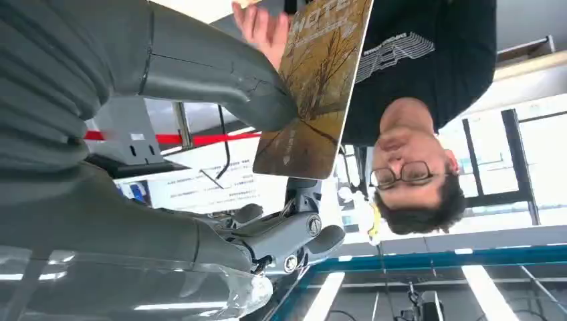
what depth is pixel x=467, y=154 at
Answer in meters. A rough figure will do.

3.5

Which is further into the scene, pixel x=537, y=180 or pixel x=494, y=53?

pixel x=537, y=180

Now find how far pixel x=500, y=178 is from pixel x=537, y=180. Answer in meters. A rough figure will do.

0.3

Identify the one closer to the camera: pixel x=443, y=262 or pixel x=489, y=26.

pixel x=489, y=26

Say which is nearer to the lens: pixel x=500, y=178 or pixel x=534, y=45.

pixel x=534, y=45

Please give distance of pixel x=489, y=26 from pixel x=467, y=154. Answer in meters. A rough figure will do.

3.4

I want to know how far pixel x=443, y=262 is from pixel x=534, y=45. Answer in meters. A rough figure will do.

2.6

